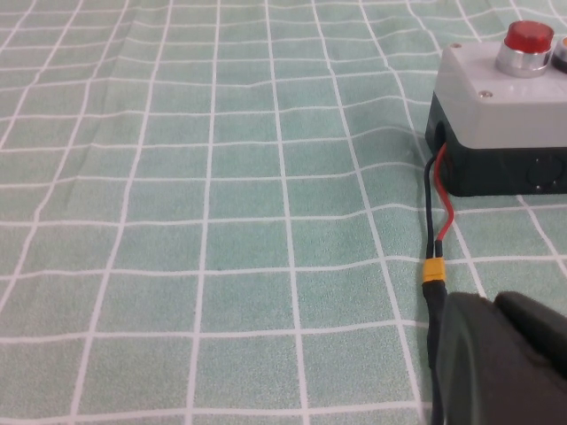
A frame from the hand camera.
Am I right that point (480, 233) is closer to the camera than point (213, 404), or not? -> no
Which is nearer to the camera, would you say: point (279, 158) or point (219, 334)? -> point (219, 334)
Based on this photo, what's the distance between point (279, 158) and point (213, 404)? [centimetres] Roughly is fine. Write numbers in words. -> eighteen centimetres
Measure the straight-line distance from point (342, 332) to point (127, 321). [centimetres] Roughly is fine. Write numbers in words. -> eleven centimetres
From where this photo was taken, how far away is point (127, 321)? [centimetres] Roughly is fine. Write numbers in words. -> twenty-seven centimetres
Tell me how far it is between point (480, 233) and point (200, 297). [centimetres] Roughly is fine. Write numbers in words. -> sixteen centimetres
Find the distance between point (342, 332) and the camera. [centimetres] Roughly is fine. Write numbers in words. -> twenty-six centimetres
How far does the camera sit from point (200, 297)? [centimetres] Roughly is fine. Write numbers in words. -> twenty-eight centimetres
